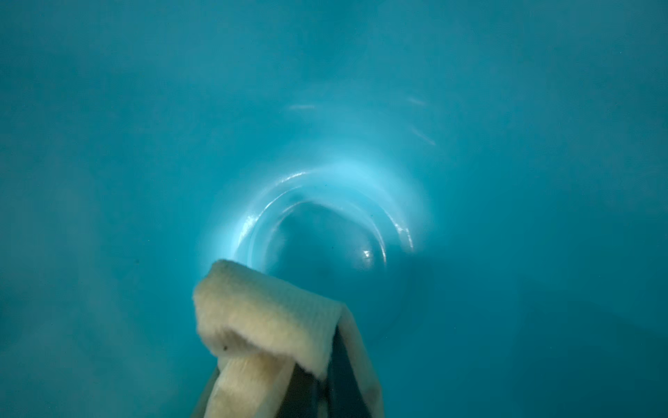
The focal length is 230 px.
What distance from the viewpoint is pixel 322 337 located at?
72 mm

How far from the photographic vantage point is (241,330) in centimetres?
7.6

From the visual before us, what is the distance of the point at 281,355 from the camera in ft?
0.249

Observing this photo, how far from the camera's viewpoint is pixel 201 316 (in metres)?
0.080

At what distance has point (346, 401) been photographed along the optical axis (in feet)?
0.185

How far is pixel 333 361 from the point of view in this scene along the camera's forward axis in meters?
0.068
